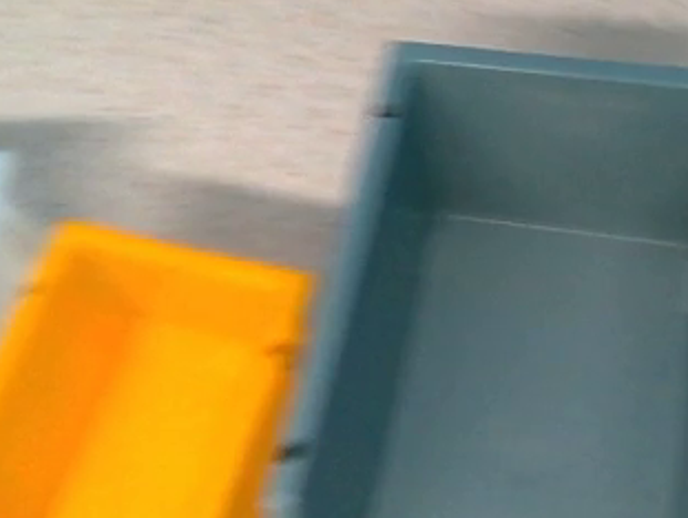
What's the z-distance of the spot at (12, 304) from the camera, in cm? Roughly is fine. About 42 cm
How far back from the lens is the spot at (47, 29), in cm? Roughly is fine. About 56 cm
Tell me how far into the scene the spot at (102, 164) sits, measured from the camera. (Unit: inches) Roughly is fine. About 20 in
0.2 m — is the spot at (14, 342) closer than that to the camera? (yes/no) No
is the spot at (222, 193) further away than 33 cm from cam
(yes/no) Yes
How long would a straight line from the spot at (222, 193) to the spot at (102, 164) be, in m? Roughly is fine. About 0.08 m
